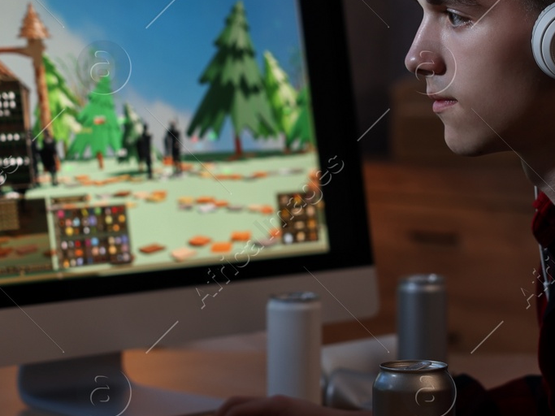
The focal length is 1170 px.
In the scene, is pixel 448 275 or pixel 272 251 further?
pixel 448 275

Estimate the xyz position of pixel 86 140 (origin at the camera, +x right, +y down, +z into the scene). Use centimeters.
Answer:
(-22, -8, 133)

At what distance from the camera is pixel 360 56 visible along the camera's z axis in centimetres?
400

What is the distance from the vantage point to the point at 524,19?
40.1 inches

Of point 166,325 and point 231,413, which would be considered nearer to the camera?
point 231,413

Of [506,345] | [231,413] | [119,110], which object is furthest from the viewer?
[506,345]

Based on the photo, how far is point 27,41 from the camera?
1.31 m

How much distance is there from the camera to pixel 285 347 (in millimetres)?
1338

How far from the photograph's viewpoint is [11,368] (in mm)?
1626

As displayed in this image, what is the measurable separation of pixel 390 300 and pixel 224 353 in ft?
5.45

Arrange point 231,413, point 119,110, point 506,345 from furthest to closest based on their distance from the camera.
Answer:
1. point 506,345
2. point 119,110
3. point 231,413

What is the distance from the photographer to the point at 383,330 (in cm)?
341

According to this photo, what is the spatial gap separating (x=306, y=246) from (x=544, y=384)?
43 centimetres

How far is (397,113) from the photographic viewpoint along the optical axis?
11.4ft

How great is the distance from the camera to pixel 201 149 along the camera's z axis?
140cm

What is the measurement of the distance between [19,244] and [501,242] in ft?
6.39

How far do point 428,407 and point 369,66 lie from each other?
3.28m

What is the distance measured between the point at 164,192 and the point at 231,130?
0.40 ft

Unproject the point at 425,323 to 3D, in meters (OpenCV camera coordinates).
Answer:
(0.18, 0.14, 1.42)

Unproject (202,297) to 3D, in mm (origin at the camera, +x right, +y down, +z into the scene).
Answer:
(-90, 108, 1403)

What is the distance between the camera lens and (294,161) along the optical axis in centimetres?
148

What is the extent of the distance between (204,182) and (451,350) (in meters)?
2.02
